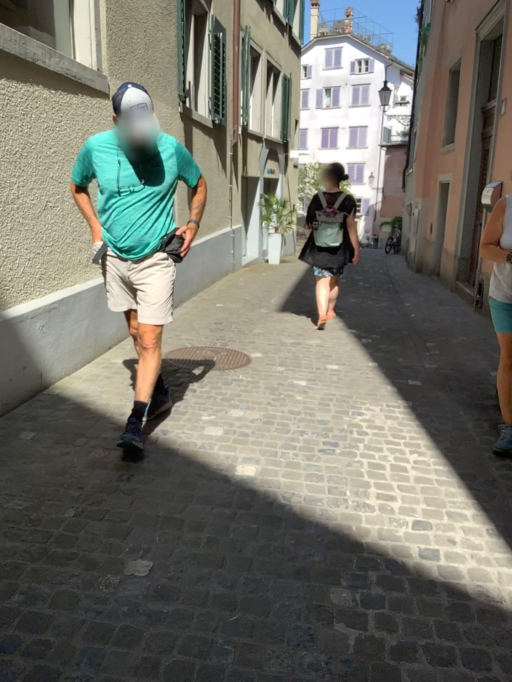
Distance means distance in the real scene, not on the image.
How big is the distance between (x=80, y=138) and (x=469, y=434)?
3218 mm

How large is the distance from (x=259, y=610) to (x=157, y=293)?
1.75m

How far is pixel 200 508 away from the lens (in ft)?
7.90

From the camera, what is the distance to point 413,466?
2.89 meters

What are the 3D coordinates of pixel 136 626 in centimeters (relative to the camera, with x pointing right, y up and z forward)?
(-37, -88, 174)

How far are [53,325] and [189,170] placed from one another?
56.8 inches

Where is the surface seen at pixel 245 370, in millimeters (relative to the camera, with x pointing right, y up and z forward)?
(-87, -233, 4246)

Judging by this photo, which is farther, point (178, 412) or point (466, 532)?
point (178, 412)

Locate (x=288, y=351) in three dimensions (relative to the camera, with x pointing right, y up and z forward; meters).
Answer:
(0.26, -0.11, 4.77)

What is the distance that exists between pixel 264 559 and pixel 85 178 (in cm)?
205

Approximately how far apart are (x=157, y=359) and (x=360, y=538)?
1554mm

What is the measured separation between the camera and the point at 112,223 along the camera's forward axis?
283 cm

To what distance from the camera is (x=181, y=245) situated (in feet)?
9.88

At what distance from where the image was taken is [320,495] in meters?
2.57

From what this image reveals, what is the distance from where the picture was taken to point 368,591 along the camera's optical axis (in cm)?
196

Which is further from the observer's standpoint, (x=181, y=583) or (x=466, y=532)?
(x=466, y=532)

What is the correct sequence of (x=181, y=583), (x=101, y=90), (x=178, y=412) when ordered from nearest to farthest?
(x=181, y=583) < (x=178, y=412) < (x=101, y=90)

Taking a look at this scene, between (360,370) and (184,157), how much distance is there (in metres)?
2.19

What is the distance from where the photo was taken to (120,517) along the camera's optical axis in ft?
7.57

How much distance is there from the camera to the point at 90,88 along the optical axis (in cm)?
413

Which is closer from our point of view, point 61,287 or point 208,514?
point 208,514

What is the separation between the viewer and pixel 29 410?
3305 mm

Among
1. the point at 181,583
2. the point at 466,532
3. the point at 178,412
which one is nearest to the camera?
the point at 181,583
